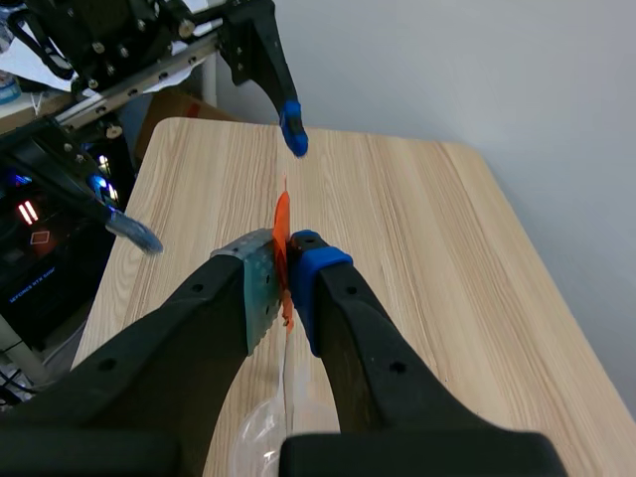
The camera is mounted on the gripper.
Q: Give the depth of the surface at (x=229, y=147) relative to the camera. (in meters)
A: 0.640 m
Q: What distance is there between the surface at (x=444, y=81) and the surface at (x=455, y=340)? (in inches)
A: 18.8 in
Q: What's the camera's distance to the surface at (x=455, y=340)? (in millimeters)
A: 464 mm
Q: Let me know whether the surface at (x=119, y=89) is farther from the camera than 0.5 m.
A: No
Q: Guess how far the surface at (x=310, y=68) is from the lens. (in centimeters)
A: 80.8 cm
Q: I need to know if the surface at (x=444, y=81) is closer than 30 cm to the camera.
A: No
